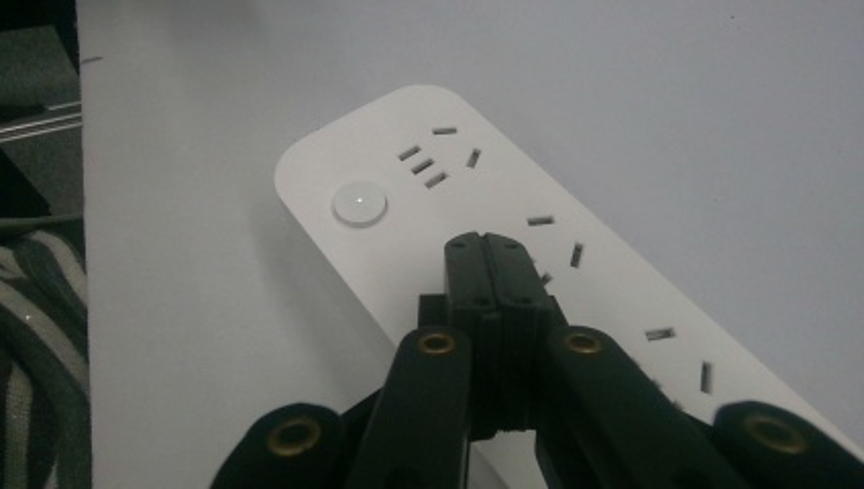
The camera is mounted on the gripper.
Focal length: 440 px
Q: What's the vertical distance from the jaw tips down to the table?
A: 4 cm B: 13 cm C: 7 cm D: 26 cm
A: A
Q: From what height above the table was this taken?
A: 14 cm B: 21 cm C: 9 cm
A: A
